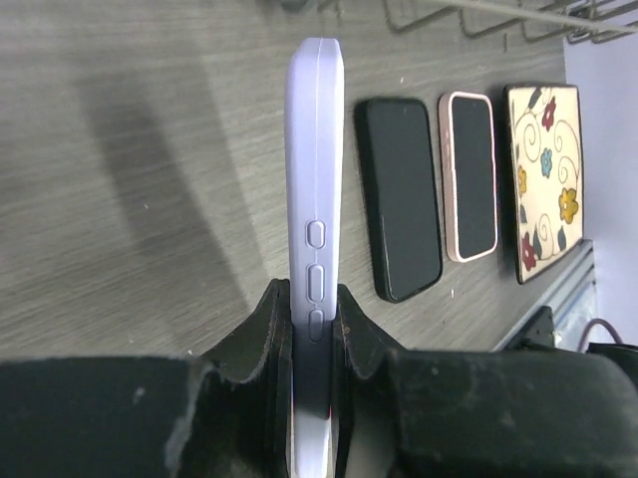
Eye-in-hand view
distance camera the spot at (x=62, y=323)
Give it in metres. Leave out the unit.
0.165
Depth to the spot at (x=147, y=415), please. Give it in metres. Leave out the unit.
0.031
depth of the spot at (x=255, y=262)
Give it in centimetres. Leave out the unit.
22.6
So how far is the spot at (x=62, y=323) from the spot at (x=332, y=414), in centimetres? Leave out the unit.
12.7
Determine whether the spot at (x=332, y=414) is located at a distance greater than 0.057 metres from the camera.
yes
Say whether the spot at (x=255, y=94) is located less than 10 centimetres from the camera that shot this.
no
